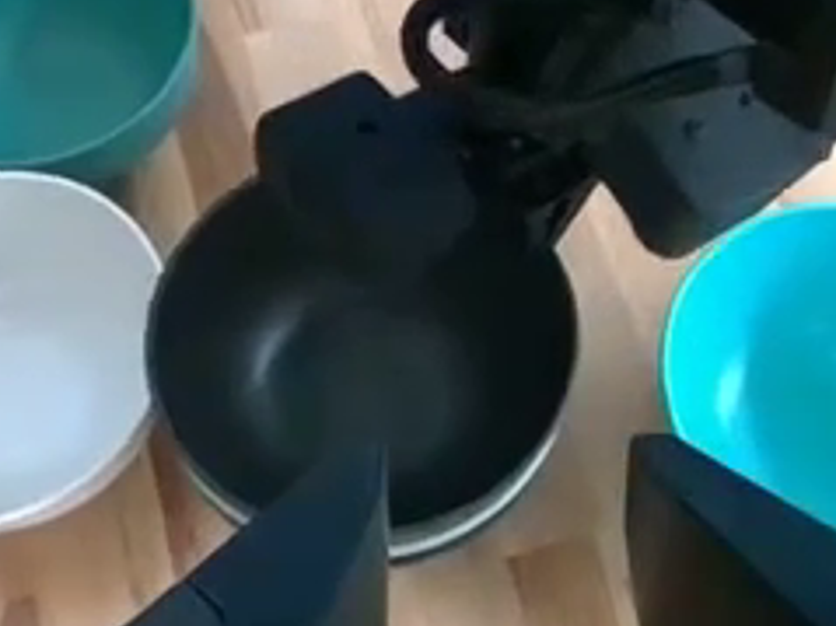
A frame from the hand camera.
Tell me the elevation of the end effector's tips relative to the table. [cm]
37.2 cm

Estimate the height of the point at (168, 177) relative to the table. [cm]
0.0 cm

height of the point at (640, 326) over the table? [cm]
0.0 cm

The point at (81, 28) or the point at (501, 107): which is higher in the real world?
The point at (501, 107)

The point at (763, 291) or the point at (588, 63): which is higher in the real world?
The point at (588, 63)

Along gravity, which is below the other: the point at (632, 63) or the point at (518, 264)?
The point at (518, 264)

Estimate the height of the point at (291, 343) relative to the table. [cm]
6.8 cm

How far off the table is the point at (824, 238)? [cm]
6.3 cm

